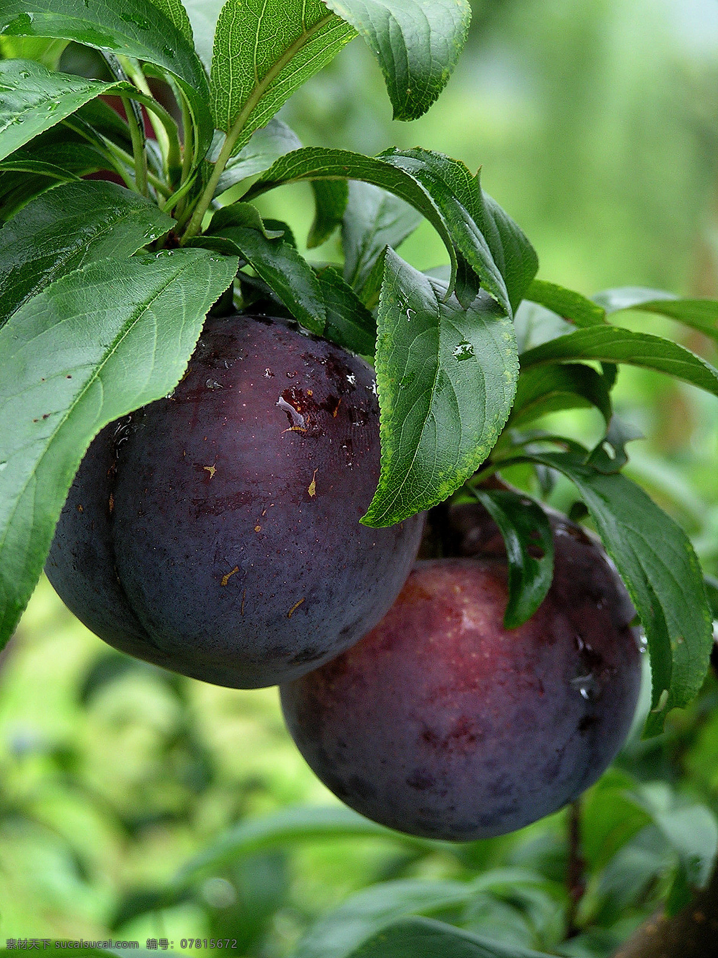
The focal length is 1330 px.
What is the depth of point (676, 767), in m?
0.446
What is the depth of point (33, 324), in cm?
18.9
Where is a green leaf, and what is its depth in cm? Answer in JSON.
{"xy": [435, 204], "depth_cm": 20.2}
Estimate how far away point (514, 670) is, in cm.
24.9
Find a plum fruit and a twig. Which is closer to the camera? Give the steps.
Plum fruit: at (236, 514), depth ≈ 20.4 cm
Twig: at (574, 869), depth ≈ 36.7 cm
Comparison: 20.4 < 36.7
Closer: plum fruit
